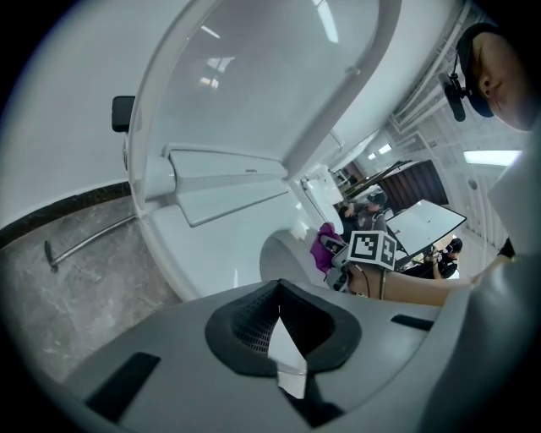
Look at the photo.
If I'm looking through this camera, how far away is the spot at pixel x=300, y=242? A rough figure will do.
38cm
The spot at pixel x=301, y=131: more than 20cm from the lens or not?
Yep
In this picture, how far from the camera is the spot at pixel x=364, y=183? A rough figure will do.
405cm
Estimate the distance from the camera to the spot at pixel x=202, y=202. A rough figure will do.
16cm
